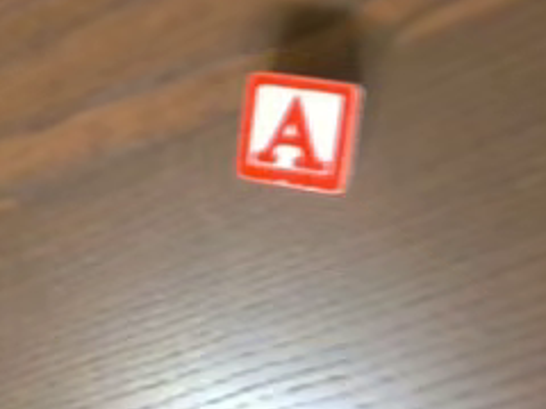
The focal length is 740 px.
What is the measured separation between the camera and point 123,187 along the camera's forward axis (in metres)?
0.246

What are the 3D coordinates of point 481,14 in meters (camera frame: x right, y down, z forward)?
(0.060, -0.056, 0.220)

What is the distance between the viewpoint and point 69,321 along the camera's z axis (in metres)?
0.257

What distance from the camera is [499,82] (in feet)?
0.729

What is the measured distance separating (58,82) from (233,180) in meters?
0.069

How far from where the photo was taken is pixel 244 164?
20.8 centimetres

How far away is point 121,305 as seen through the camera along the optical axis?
253 millimetres

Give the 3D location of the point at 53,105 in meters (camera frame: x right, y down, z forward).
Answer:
(-0.076, -0.034, 0.245)

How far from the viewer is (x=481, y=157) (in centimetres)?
22.7

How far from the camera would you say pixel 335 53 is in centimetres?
22.8

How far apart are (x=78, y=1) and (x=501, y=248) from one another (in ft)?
0.510

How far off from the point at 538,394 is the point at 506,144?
77mm

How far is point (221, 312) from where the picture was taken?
0.813 feet

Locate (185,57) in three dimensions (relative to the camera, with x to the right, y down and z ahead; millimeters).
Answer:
(-29, -48, 236)

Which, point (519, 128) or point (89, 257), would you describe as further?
point (89, 257)

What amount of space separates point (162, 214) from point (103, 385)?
6.6cm

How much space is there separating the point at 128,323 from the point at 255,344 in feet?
0.147

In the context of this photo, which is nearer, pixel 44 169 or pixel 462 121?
pixel 462 121

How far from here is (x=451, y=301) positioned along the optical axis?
0.235 metres

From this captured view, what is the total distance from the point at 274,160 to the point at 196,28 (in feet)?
0.188
